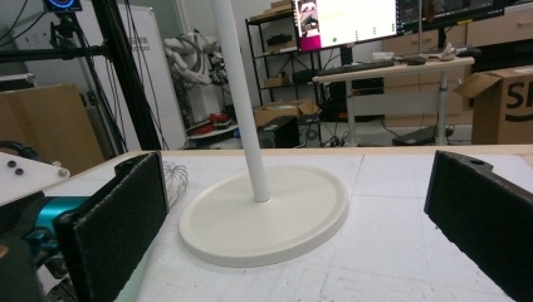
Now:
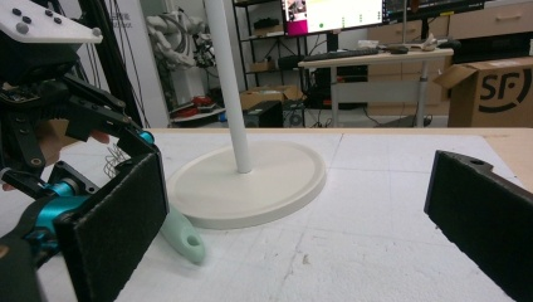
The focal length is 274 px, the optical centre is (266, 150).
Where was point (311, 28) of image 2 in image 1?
[324, 42]
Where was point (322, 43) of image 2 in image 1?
[336, 57]
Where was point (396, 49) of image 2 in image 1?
[413, 60]
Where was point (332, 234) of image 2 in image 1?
[360, 276]
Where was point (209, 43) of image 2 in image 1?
[223, 60]
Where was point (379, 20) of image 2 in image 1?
[393, 32]
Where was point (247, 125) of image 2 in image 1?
[262, 143]
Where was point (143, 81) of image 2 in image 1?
[161, 100]
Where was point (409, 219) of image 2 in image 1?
[446, 258]
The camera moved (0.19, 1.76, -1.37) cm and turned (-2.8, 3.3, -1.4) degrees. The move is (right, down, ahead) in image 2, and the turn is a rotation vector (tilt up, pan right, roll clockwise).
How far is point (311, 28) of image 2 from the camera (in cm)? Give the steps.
In image 1: (324, 42)
Lens distortion: small
With the camera's turn undone = (324, 42) rotated by (2.8, -3.3, 1.4) degrees = (312, 29)
Disparity in x = 312 - 311 = 1 px, too small to triangulate
Estimated depth ~ 175.1 cm
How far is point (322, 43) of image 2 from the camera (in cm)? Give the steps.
In image 1: (336, 57)
Lens distortion: small
With the camera's turn undone = (336, 57) rotated by (2.8, -3.3, 1.4) degrees = (323, 45)
Disparity in y = 45 - 43 = 2 px, too small to triangulate
Estimated depth ~ 278.4 cm
